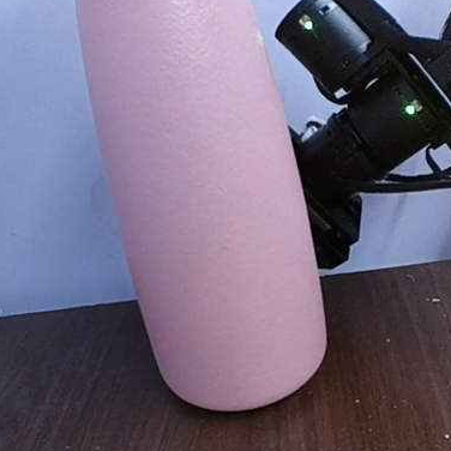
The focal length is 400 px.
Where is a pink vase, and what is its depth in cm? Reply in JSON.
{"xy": [190, 114], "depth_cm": 17.3}
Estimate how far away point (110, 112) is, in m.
0.182
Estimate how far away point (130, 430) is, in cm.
26.2
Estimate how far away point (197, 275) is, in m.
0.210
